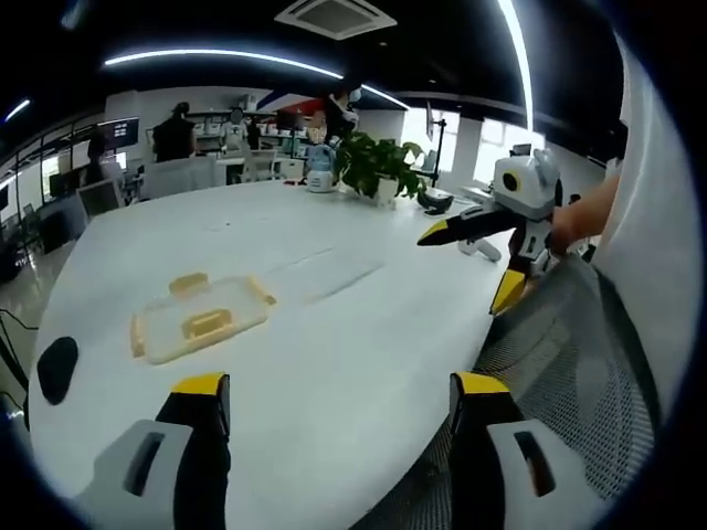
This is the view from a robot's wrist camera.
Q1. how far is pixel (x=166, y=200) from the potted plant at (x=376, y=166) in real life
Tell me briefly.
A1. Just about 882 mm.

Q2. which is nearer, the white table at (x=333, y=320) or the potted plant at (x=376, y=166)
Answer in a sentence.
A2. The closer one is the white table.

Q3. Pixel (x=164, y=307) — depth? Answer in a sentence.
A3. The depth is 248 mm.

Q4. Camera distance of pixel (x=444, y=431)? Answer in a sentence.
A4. The depth is 166 mm.

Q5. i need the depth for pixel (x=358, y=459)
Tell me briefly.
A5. 141 mm or so.

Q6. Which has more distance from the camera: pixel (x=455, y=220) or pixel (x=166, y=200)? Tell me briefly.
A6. pixel (x=166, y=200)

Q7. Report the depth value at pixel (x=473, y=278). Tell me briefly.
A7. Roughly 450 mm from the viewpoint.

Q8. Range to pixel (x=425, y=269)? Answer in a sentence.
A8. I'd estimate 455 mm.

